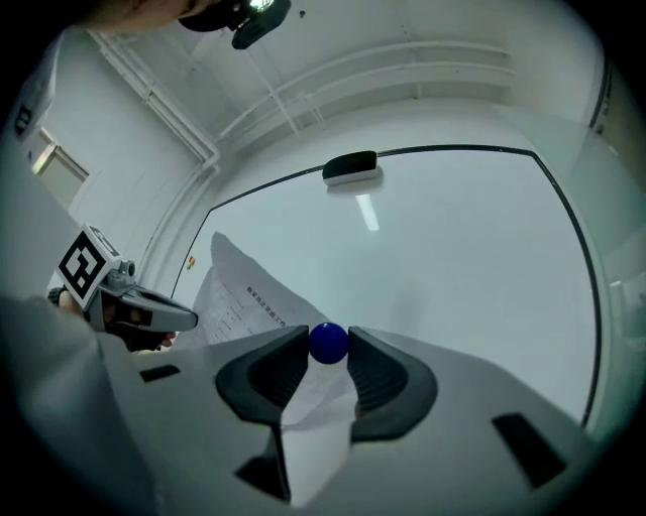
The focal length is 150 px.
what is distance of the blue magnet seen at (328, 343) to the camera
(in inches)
4.1 in
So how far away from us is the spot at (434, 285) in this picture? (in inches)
6.1 in
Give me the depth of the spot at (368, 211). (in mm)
238 mm
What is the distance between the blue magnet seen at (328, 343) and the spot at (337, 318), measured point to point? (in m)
0.091 m
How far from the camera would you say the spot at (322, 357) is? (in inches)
4.0 in
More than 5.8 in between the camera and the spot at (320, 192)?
yep
